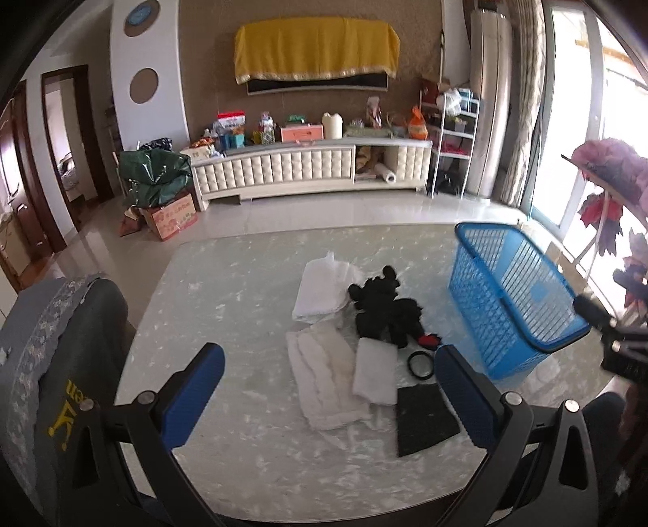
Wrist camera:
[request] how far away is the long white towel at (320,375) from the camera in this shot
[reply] The depth is 31.5cm.
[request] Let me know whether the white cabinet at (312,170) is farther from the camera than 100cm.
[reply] Yes
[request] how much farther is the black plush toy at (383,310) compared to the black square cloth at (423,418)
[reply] By about 9.4cm.
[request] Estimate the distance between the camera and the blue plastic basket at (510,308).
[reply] I'd say 23.7cm.
